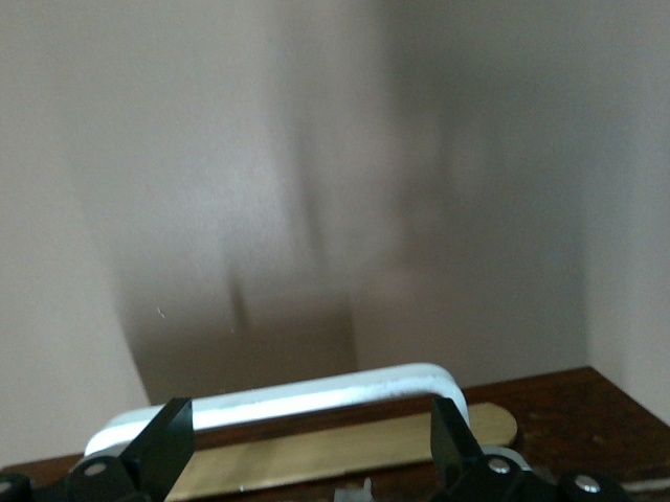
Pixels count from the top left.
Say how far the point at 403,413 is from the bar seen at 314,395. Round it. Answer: 5 cm.
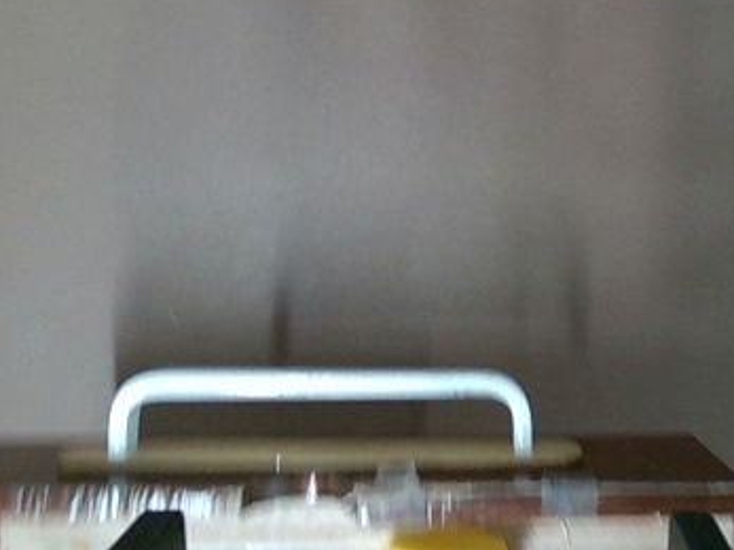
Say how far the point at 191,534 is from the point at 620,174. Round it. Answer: 28 cm.
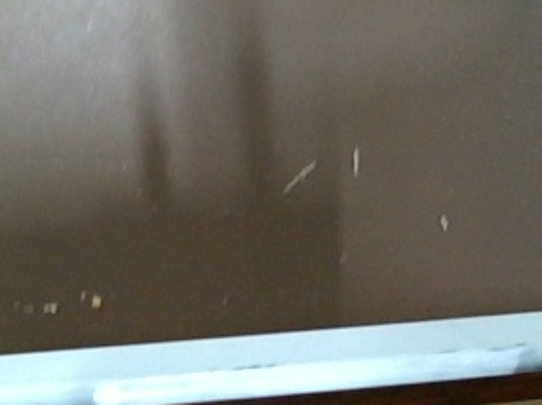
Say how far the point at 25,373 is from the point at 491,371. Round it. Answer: 11 cm.
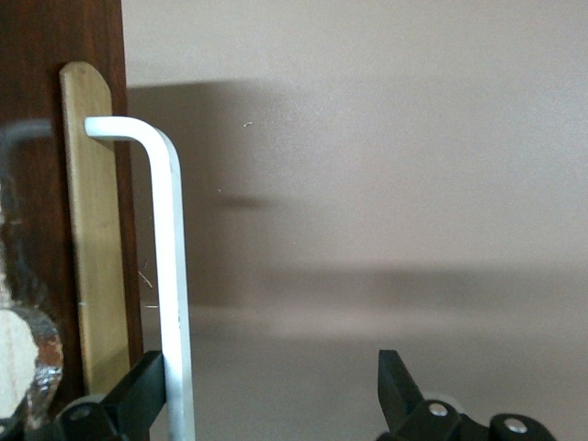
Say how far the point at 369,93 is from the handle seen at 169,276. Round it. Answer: 20 cm.
